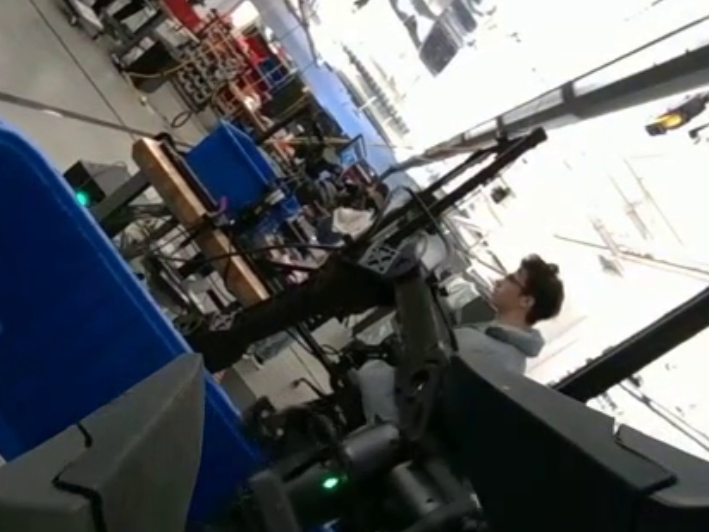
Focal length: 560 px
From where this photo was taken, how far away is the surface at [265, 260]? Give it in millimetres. 1951mm.
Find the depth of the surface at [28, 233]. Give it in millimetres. 523mm.
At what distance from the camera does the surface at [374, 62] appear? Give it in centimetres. 526cm.
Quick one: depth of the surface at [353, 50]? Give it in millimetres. 5254mm.
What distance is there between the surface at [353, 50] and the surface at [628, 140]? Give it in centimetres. 259cm.
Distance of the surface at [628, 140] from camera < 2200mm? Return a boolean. False
